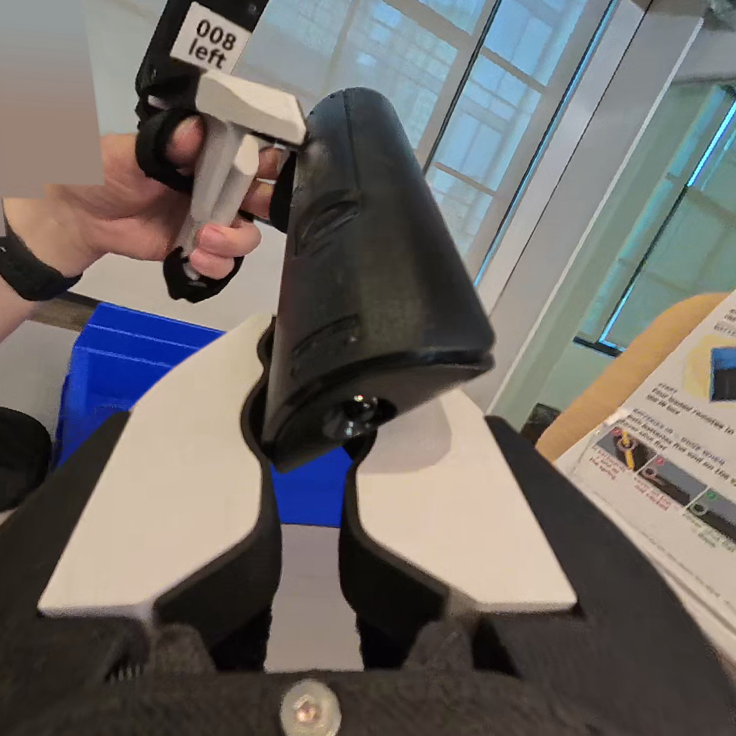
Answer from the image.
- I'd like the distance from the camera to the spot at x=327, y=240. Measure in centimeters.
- 10.6 centimeters.
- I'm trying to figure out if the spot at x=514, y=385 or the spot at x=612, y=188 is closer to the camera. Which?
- The spot at x=612, y=188.
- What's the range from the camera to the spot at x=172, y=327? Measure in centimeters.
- 55.6 centimeters.
